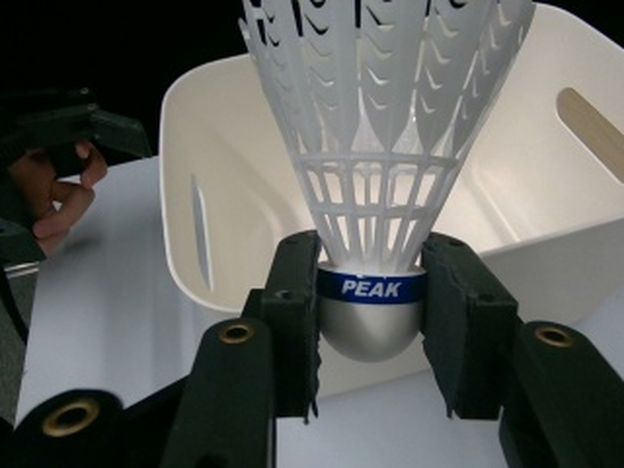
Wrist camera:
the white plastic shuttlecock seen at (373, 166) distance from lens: 69mm
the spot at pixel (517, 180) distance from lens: 342mm
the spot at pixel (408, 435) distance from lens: 259mm
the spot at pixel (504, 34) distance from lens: 63mm
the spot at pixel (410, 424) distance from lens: 263mm
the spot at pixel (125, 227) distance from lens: 384mm
